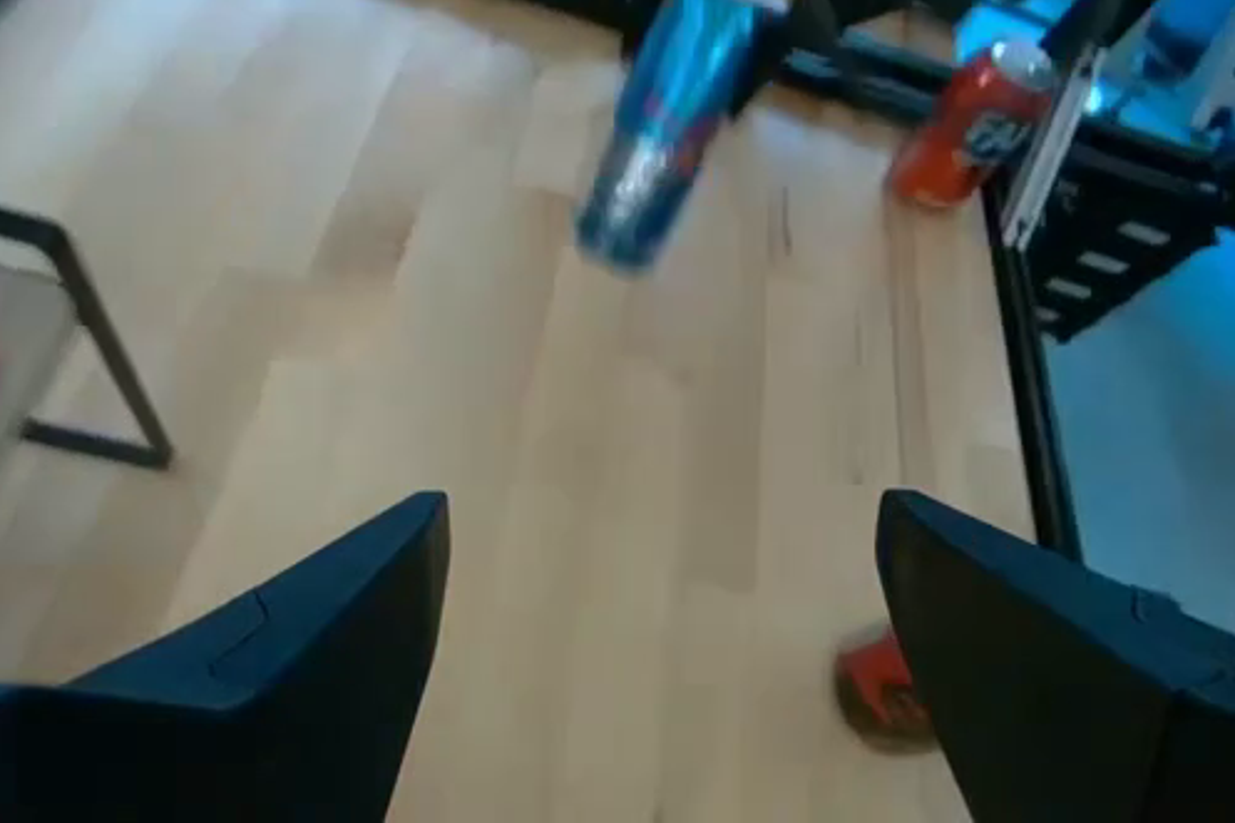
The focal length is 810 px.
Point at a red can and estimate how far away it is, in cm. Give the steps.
Position in the image: (980, 125)
Edges: (939, 100), (1010, 150)
Apparent size = √((1010 - 939)² + (150 - 100)²) = 87 px
Actual size ≈ 6.1 cm
Depth = focal length · actual size / apparent size = 810 · 6.1 / 87 = 56.8 cm
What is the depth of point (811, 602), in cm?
44.1
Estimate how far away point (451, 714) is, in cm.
36.9
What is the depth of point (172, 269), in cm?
44.6
